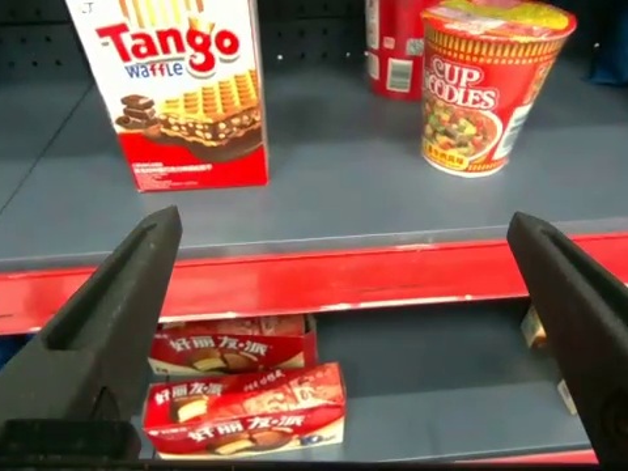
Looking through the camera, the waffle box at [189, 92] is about 10.7 in away.
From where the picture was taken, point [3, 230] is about 11.4 in away.
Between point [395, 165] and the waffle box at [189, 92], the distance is 6.3 in.
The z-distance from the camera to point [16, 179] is 13.2 in.
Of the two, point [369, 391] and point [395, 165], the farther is point [369, 391].
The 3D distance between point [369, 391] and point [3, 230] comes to 20.5 in.
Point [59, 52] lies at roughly 18.4 in from the camera.
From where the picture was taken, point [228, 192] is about 12.3 in away.
